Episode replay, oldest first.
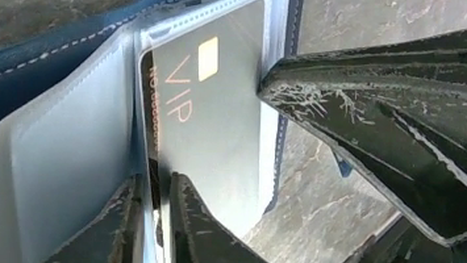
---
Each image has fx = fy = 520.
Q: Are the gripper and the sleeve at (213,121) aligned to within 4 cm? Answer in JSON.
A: {"result": true}
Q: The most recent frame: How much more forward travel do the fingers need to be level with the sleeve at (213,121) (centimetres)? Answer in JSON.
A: {"result_cm": 2.2}
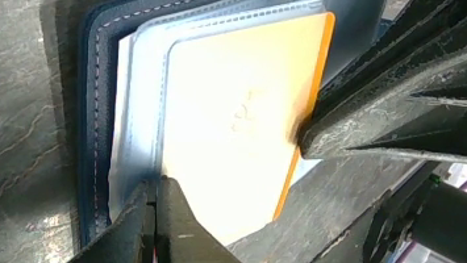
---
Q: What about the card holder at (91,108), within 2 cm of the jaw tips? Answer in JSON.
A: {"result": false}
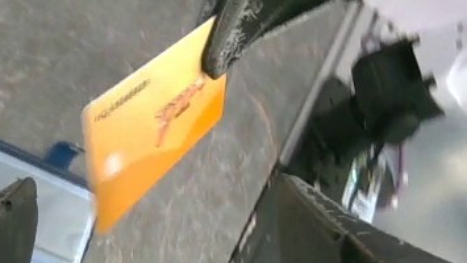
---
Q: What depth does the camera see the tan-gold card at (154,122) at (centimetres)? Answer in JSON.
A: {"result_cm": 17.9}
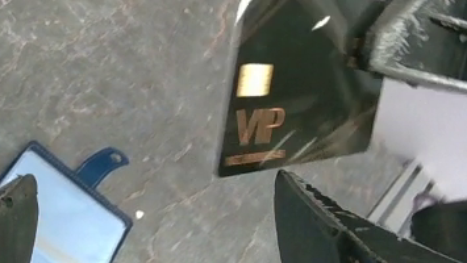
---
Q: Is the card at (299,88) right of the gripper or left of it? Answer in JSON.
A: {"result": "right"}
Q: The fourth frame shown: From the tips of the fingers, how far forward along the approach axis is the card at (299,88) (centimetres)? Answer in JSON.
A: {"result_cm": 2.2}
